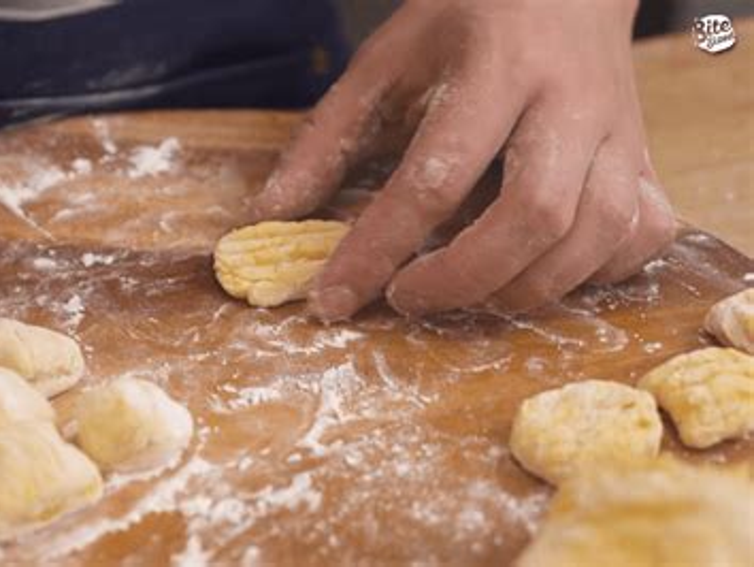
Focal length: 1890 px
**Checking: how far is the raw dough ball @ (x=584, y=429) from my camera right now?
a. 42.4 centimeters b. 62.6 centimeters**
a. 42.4 centimeters

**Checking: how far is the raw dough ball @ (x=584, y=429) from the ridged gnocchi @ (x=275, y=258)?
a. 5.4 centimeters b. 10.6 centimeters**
b. 10.6 centimeters

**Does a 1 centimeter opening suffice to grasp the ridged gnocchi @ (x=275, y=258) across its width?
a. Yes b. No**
b. No

